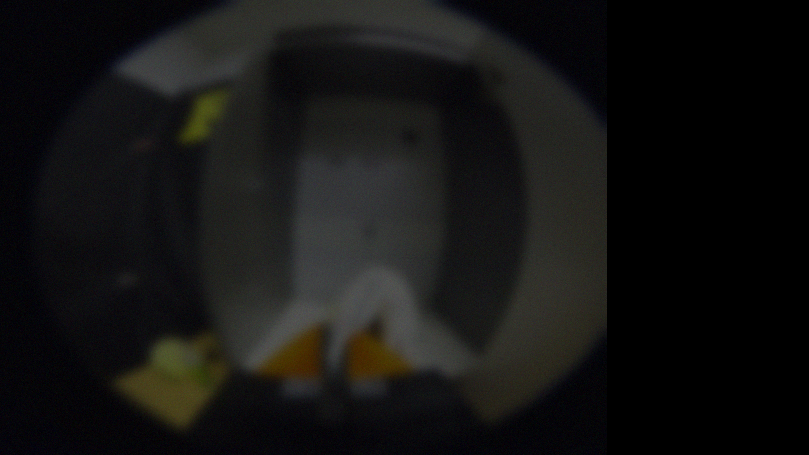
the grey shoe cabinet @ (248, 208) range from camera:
26.2 cm
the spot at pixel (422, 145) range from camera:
40.6 cm
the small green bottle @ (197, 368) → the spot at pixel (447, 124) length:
88.8 cm
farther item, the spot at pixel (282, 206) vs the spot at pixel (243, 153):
the spot at pixel (282, 206)
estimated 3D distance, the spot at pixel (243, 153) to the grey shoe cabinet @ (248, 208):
8.1 cm
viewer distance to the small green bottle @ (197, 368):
32.7 cm
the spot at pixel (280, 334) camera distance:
30.5 cm
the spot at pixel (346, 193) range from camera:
45.2 cm
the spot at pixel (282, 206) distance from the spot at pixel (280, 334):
26.5 cm
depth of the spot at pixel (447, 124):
34.4 cm
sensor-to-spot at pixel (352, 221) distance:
44.7 cm
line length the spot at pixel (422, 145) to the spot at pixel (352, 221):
27.9 cm
